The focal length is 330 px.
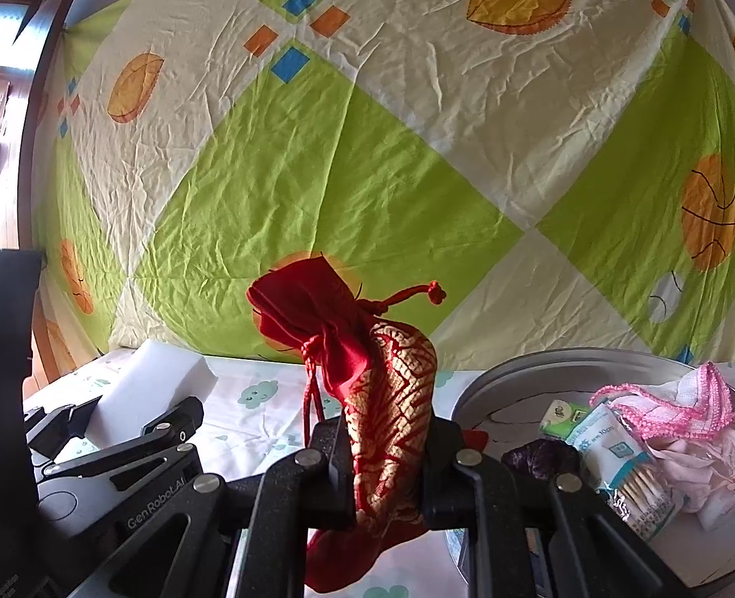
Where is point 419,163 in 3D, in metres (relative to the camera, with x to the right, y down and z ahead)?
(0.051, -0.137, 0.315)

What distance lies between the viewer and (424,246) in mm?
344

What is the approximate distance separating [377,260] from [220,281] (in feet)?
0.68

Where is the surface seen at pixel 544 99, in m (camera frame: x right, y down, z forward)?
(0.186, -0.217, 0.271)

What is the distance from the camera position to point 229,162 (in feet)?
1.16

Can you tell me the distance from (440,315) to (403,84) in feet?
0.87

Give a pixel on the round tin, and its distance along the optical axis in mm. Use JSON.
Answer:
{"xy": [494, 379], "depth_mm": 262}

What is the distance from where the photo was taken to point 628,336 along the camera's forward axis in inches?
13.01

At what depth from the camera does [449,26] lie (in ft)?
0.87

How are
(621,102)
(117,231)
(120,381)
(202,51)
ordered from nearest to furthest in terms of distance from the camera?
(120,381) < (621,102) < (202,51) < (117,231)

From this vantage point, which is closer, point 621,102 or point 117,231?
point 621,102

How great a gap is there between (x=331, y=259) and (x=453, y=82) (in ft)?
0.77

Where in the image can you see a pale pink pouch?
(715, 470)

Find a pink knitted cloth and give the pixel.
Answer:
[671,400]

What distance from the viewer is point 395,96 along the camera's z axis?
301mm

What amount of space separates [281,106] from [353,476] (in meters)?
0.38

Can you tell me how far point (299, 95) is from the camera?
12.53 inches

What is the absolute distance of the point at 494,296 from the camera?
0.36 m

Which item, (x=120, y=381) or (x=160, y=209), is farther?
(x=160, y=209)

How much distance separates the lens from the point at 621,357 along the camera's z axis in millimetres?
255
